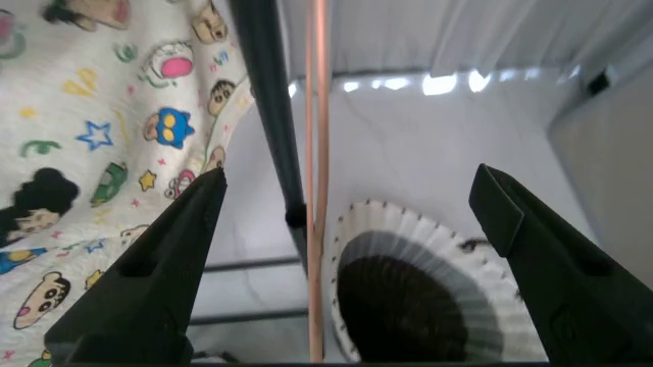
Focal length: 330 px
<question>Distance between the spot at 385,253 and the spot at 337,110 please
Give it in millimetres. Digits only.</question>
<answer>618</answer>
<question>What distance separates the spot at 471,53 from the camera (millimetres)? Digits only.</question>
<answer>1269</answer>
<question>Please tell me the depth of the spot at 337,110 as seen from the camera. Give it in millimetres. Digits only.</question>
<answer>1290</answer>
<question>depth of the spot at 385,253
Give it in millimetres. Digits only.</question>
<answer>919</answer>
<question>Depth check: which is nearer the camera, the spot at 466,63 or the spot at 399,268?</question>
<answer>spot at 399,268</answer>
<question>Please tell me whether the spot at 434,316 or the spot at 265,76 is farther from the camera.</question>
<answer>spot at 434,316</answer>
